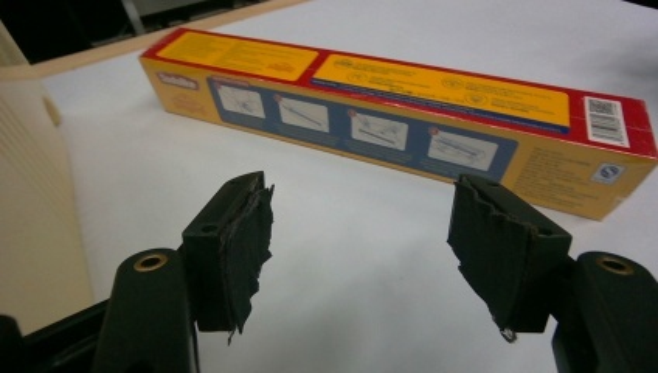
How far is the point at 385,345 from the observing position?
0.16 metres

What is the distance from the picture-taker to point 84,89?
336 millimetres

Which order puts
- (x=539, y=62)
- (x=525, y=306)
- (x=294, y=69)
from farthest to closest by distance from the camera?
(x=539, y=62), (x=294, y=69), (x=525, y=306)

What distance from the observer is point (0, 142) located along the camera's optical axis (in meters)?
0.16

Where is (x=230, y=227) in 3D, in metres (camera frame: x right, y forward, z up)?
(-0.022, 0.075, -0.009)

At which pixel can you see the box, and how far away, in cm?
[404, 117], 20.6 cm

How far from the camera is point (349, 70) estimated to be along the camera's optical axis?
229mm

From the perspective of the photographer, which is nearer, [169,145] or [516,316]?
[516,316]

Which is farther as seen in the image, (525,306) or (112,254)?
(112,254)

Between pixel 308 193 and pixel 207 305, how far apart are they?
15.9 cm

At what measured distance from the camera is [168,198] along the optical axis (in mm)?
232

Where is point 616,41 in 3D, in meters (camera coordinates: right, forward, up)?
(0.306, 0.356, 0.155)

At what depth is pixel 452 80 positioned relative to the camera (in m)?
0.21

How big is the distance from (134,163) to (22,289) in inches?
5.96

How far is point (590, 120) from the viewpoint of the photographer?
18.3 cm

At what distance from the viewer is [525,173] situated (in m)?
0.20

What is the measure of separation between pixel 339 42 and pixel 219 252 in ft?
1.18

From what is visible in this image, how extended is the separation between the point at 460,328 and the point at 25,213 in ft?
0.69
